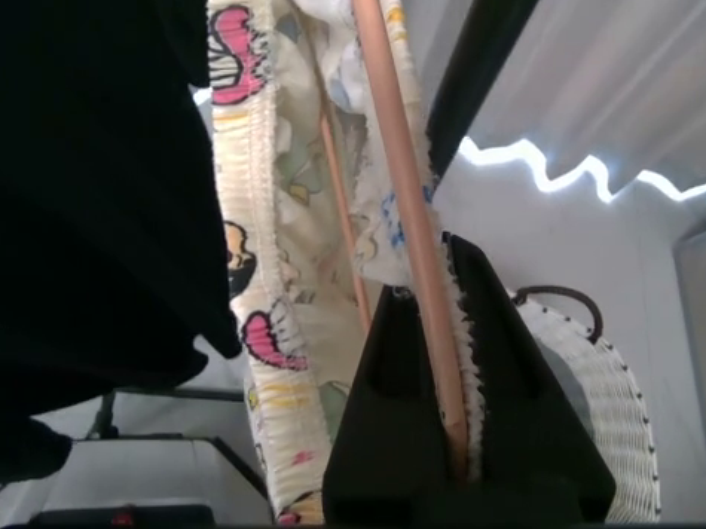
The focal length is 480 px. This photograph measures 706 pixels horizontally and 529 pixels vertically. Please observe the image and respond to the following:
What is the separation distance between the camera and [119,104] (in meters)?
0.39

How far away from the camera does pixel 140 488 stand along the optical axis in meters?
0.81

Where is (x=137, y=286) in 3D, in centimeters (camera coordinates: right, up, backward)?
(-19.7, -2.0, -46.4)

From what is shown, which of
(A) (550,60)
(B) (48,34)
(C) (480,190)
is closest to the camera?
(B) (48,34)

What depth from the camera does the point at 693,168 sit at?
1257 mm

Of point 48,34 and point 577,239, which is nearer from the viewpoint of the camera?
point 48,34

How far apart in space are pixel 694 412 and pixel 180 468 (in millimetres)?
1207

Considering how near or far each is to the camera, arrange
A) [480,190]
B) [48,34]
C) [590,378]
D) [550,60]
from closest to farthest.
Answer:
1. [48,34]
2. [590,378]
3. [550,60]
4. [480,190]

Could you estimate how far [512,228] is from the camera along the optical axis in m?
1.28

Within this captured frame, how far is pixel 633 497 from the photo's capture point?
699mm

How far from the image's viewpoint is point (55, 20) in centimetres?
32.0

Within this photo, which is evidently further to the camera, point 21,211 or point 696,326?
point 696,326

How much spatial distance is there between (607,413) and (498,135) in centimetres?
80.7

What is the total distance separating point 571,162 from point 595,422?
78.7cm

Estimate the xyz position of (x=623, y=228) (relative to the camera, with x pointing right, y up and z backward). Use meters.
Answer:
(0.775, 0.104, -1.305)

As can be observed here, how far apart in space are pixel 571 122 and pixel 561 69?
0.18 meters

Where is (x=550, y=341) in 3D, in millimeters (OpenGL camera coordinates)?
(347, -134, -811)

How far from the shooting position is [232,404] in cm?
108.6

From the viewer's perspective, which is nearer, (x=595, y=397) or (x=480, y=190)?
(x=595, y=397)

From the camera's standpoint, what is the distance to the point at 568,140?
1.25 m

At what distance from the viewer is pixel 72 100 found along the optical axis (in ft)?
1.14

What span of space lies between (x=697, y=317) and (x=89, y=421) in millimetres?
1479

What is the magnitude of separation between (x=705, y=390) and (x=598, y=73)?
2.746 feet
